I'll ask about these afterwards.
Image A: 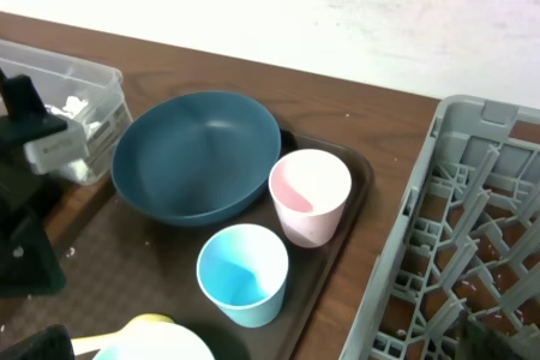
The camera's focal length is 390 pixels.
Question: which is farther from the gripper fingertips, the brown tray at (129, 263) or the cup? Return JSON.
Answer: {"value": "brown tray"}

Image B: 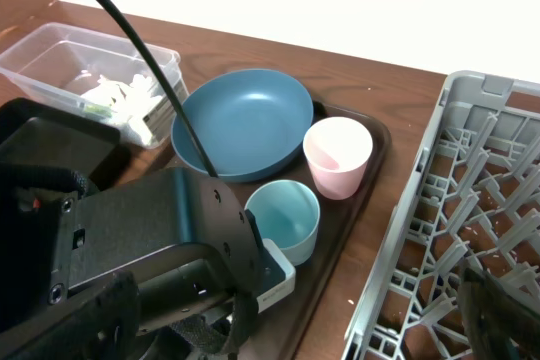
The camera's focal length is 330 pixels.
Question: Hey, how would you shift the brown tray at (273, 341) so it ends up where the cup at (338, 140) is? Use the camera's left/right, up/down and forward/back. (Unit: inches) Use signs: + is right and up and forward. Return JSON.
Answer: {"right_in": 2.9, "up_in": 8.4, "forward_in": 2.1}

